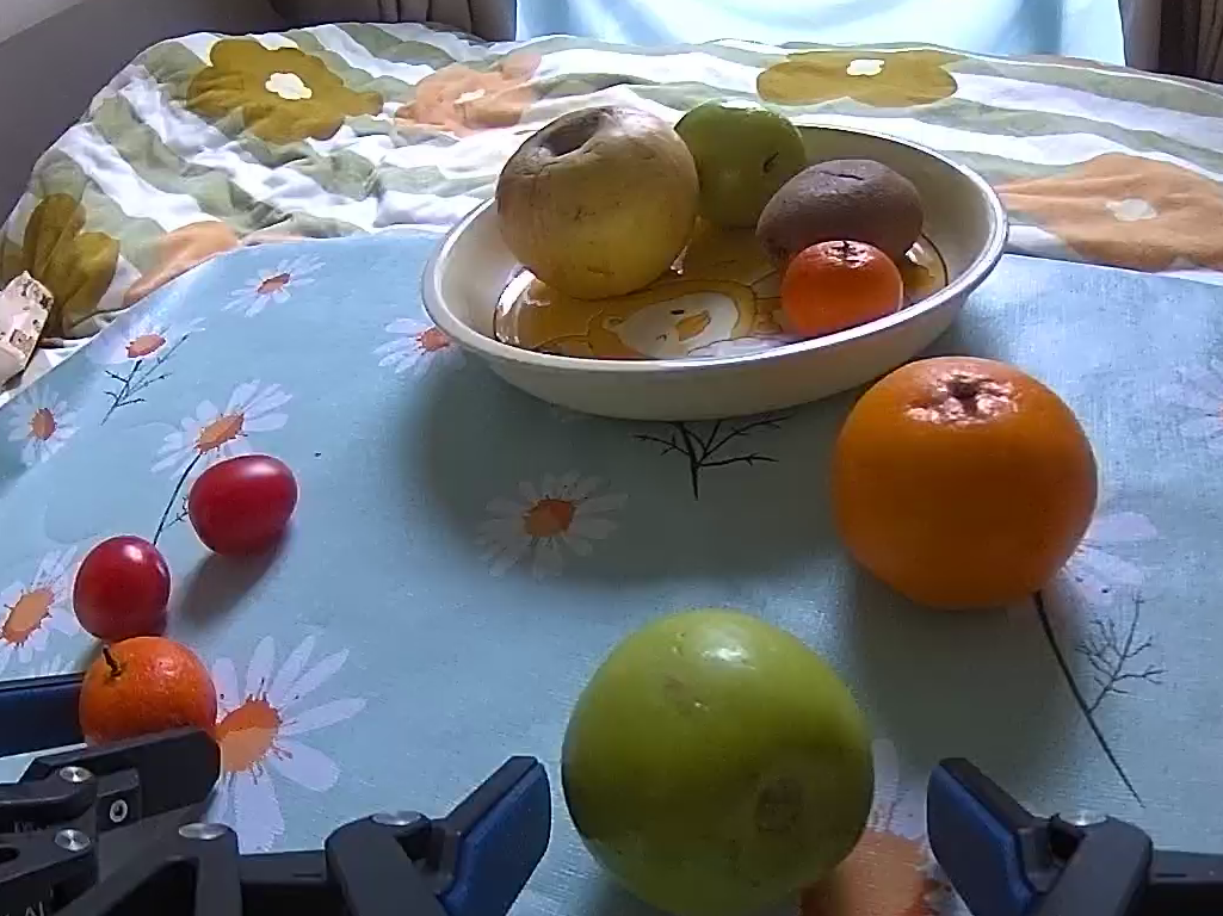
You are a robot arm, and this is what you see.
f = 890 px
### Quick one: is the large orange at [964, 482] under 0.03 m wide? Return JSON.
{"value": false}

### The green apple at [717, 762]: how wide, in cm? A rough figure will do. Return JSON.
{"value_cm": 5}

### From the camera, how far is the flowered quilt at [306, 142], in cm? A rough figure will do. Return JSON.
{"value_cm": 105}

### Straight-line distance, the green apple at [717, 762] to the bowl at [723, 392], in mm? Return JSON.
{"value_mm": 137}

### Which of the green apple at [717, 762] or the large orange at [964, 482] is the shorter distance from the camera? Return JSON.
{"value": "green apple"}

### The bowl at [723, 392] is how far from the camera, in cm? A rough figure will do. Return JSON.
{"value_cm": 23}

